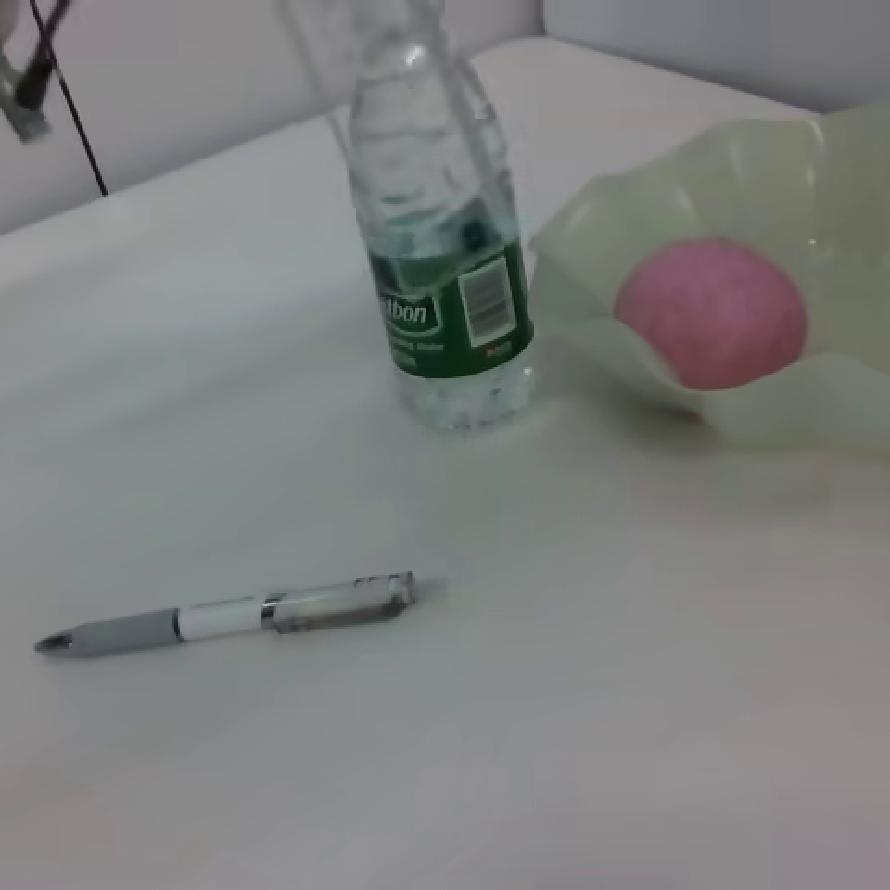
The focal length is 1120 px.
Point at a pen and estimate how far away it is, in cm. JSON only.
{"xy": [377, 597], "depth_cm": 38.2}
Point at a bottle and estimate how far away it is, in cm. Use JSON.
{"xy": [427, 147], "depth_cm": 40.2}
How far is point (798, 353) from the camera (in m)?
0.411
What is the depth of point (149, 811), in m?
0.339
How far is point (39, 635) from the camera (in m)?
0.423
